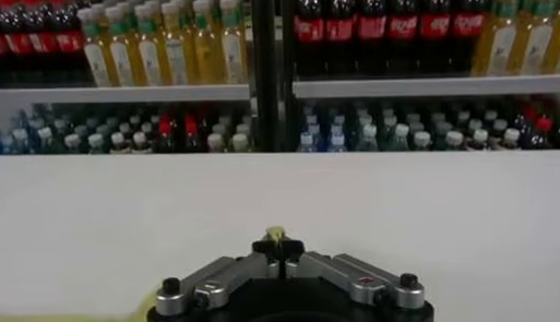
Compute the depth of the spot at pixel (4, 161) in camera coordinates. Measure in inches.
Roughly 17.6 inches from the viewpoint.

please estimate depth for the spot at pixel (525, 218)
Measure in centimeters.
Roughly 31.7 centimeters.

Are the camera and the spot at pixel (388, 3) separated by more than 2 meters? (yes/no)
No

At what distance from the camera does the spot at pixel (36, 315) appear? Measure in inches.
9.6 inches.

